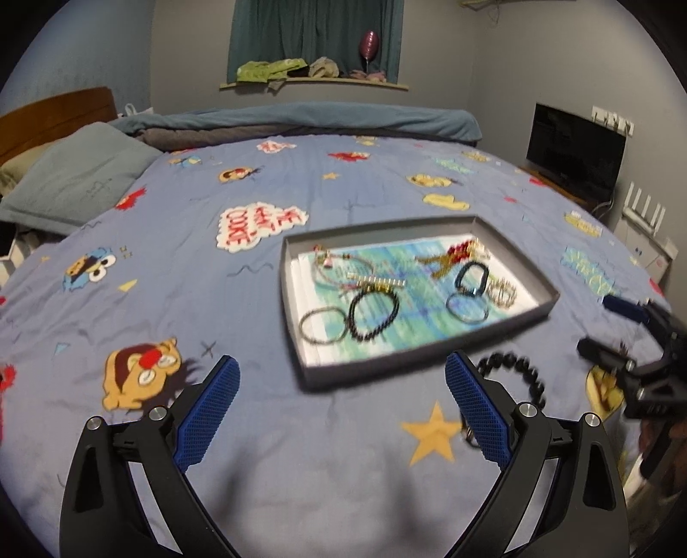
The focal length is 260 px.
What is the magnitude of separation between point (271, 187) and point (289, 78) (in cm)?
186.2

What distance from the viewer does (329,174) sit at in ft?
1.980

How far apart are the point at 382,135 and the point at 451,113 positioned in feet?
1.383

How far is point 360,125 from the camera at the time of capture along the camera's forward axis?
1.037m

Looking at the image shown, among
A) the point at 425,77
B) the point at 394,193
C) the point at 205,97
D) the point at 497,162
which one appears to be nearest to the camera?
the point at 394,193

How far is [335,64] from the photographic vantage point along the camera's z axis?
1.862 meters

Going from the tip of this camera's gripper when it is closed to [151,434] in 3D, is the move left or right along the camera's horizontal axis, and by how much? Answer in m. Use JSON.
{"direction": "left", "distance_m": 0.055}

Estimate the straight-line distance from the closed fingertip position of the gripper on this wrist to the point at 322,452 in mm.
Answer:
88

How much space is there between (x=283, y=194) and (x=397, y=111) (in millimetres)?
932

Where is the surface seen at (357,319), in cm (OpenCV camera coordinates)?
(1.4, 3.6, 25.8)

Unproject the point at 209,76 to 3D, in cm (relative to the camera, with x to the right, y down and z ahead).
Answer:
(-109.7, -169.8, 145.0)

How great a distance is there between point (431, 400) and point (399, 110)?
4.245 ft

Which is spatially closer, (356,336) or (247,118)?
(356,336)

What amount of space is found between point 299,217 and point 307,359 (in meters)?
0.269

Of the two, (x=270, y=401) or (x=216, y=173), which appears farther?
(x=216, y=173)

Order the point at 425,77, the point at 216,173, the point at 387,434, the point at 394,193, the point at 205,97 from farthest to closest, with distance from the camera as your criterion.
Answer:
the point at 425,77
the point at 205,97
the point at 216,173
the point at 394,193
the point at 387,434

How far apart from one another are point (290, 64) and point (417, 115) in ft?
4.335

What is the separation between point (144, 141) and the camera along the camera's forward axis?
79.8 centimetres

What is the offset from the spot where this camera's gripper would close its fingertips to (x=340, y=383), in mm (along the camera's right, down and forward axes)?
(-2, 45, 71)

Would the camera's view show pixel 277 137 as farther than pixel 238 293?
Yes

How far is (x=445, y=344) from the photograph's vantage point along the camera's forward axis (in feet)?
0.668

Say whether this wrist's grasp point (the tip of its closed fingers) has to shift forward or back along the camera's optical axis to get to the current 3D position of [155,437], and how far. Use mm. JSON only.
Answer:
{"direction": "back", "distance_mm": 79}

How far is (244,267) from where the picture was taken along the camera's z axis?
315 mm

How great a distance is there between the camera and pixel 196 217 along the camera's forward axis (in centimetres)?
41.9

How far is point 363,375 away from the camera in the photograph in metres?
0.202

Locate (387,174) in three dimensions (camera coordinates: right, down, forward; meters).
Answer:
(0.110, -0.273, 0.618)

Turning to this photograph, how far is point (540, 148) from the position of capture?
1212mm
